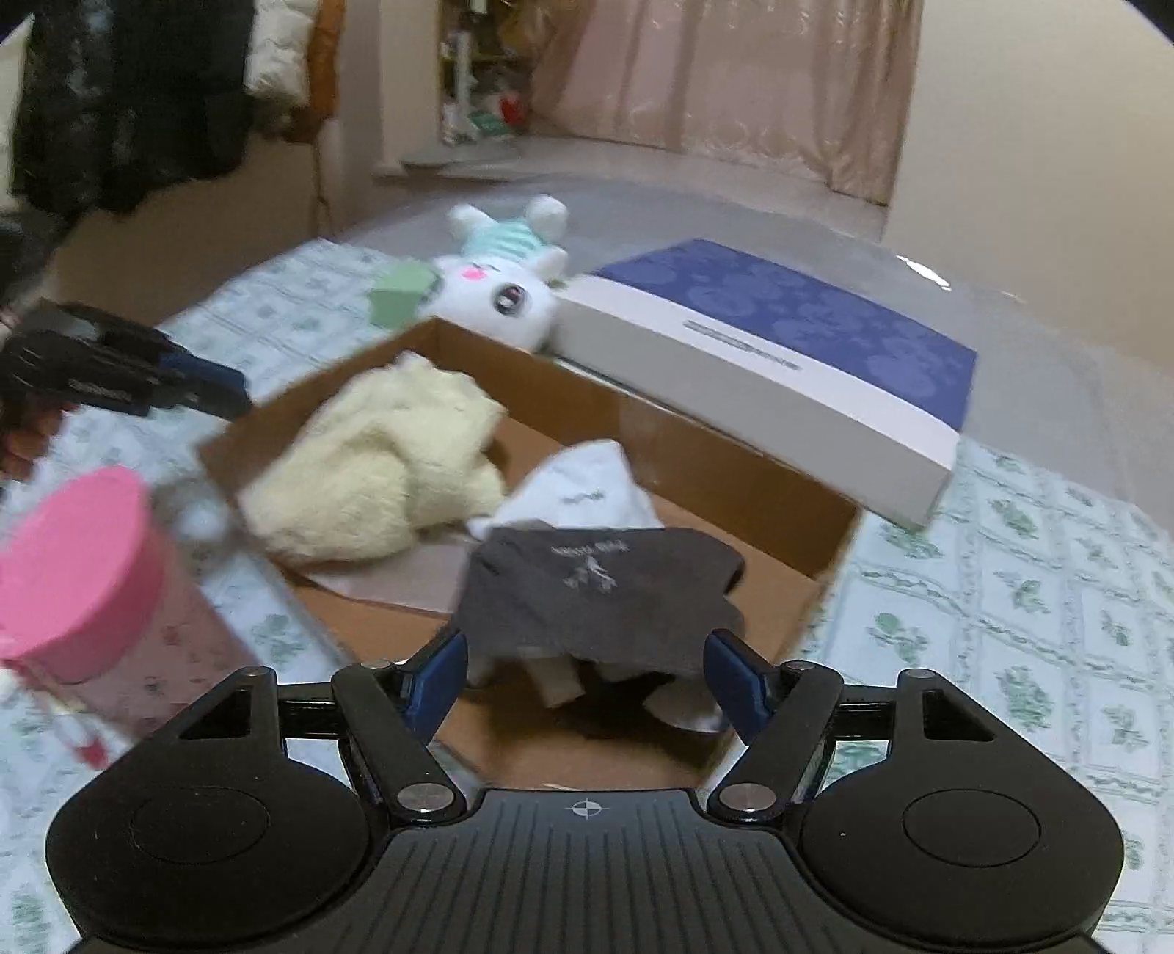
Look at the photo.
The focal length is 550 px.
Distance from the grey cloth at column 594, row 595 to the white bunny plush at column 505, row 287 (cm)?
28.4 cm.
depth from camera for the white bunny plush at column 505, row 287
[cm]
40.7 cm.
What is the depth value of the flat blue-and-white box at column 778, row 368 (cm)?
36.7 cm.
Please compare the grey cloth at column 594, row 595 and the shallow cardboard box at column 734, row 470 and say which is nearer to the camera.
The grey cloth.
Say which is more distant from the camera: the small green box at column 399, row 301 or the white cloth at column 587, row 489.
The small green box.
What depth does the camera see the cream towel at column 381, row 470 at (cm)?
28.0 cm.
